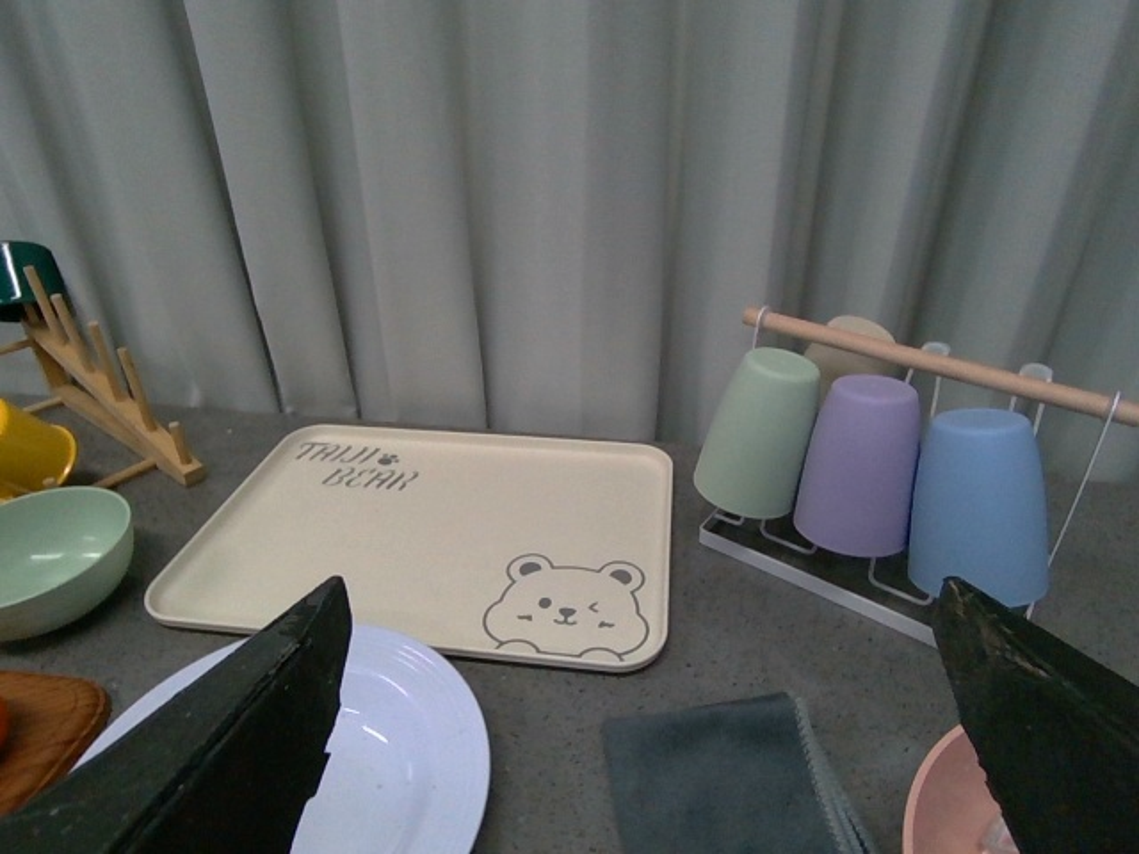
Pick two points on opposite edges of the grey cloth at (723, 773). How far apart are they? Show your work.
True span ≈ 12.2 cm
Opposite edges: (609, 773), (832, 773)
Apparent span = 832 - 609 = 223 px
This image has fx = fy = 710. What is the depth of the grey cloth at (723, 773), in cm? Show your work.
Depth = focal length · true span / apparent span = 710 · 12.2 / 223 = 38.8 cm
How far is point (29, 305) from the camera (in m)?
0.721
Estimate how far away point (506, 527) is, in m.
0.602
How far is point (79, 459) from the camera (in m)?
0.702
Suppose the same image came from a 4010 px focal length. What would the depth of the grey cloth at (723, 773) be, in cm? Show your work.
Depth = focal length · true span / apparent span = 4010 · 12.2 / 223 = 219.4 cm
